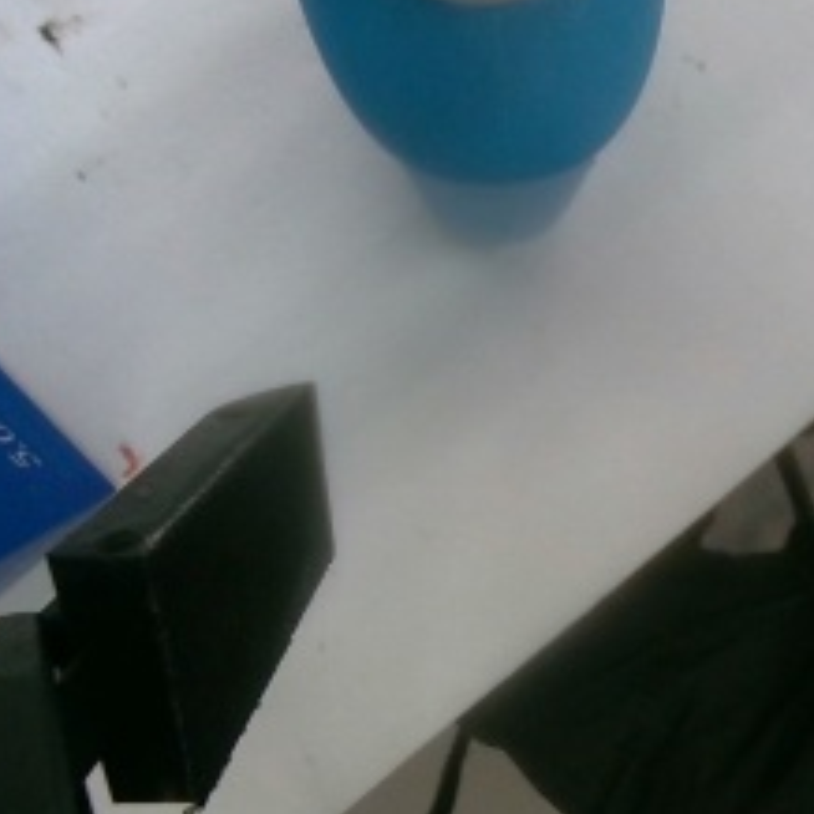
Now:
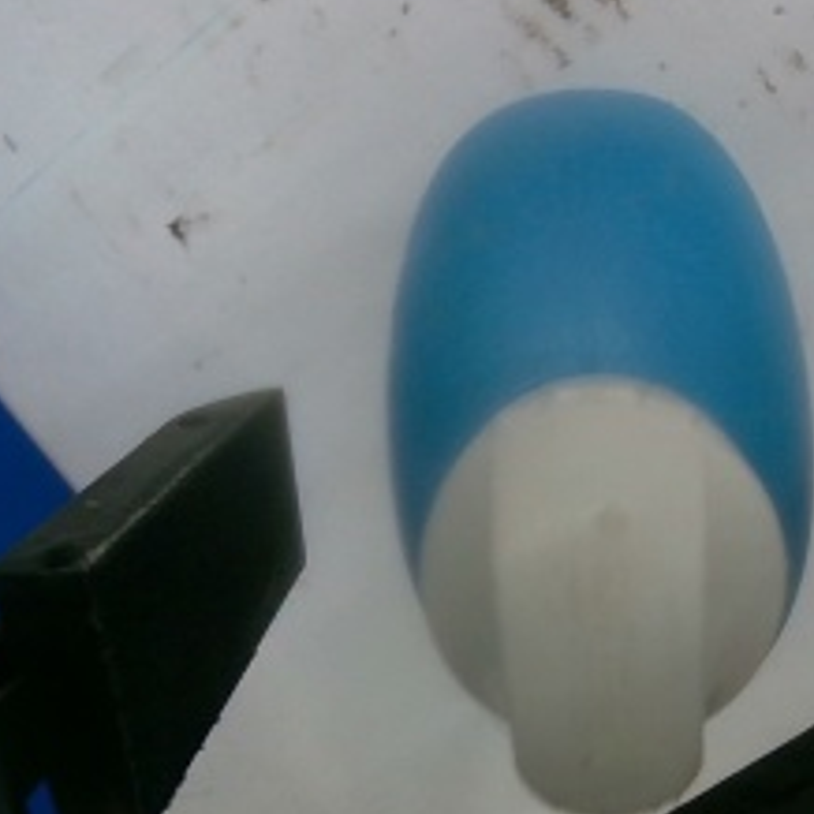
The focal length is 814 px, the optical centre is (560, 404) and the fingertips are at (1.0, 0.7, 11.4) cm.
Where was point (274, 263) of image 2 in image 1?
[154, 63]
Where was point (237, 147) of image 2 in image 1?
out of view
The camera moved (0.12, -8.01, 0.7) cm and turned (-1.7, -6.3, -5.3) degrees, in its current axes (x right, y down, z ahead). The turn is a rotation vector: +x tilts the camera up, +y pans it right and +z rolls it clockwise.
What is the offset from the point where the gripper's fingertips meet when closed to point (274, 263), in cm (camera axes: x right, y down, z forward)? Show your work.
In image 1: (154, 63)
Lens distortion: small
With the camera's turn undone = (154, 63) rotated by (1.7, 6.3, 5.3) degrees = (288, 19)
Parallax in y = 19 − 263 = -244 px
Pixels from centre = 19 − 404 = -385 px
Depth = (focal length × move down − pixels from centre × move ahead) ÷ parallax = (814 × (-8.01) − (-385) × 0.7) ÷ (-244) = (-6520.14 − (-269.5)) ÷ (-244) = -6250.64 ÷ (-244) = 25.6 cm
Right of the camera = (x − centre x) × depth ÷ focal length = (274 − 560) × 25.6 ÷ 814 = -9.0 cm
Down from the camera = (y − centre y) × depth ÷ focal length = (263 − 404) × 25.6 ÷ 814 = -4.4 cm
Offset = (right, down, depth) − fingertips = (-9.0, -4.4, 25.6) − (1.0, 0.7, 11.4) = (-10.0, -5.1, 14.2) cm
Between the fingers? no
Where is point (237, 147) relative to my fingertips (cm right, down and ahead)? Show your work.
In image 1: out of view, so can't triangulate
Depth by eye ≈ 24.8 cm
Right of the camera = (x − centre x) × depth ÷ focal length = (237 − 560) × 24.8 ÷ 814 = -9.8 cm
Down from the camera = (y − centre y) × depth ÷ focal length = (147 − 404) × 24.8 ÷ 814 = -7.8 cm
Offset = (right, down, depth) − fingertips = (-9.8, -7.8, 24.8) − (1.0, 0.7, 11.4) = (-10.8, -8.5, 13.4) cm
Between the fingers? no
